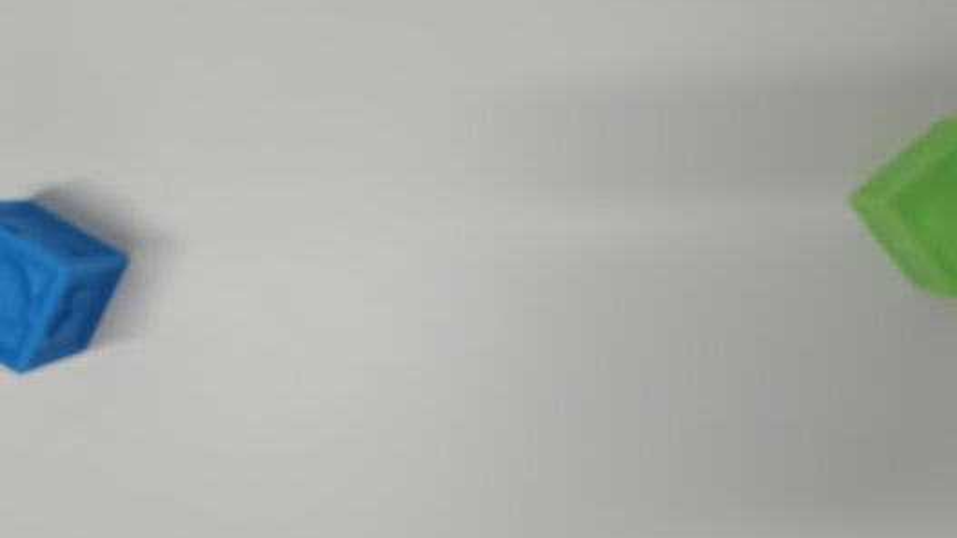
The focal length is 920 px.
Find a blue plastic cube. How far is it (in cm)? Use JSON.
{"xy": [59, 271], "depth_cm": 38.8}
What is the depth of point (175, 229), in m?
0.43
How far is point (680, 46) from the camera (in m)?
0.41
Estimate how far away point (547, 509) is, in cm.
46.3
